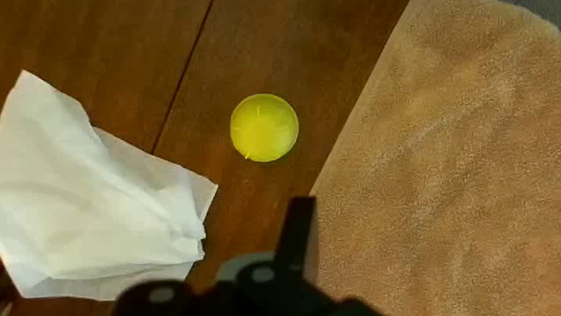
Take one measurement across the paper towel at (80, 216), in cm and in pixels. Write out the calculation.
Actual size ≈ 16.0 cm
Edge pixels: (33, 296), (125, 142)
Size in pixels = √((125 - 33)² + (296 - 142)²) = 179 px
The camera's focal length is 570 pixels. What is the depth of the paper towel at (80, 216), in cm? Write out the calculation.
Depth = focal length · actual size / size in pixels = 570 · 16.0 / 179 = 50.9 cm
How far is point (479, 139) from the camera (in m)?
0.52
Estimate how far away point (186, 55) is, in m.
0.49
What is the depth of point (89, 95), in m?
0.49
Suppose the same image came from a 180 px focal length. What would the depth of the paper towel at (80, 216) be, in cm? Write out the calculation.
Depth = focal length · actual size / size in pixels = 180 · 16.0 / 179 = 16.1 cm
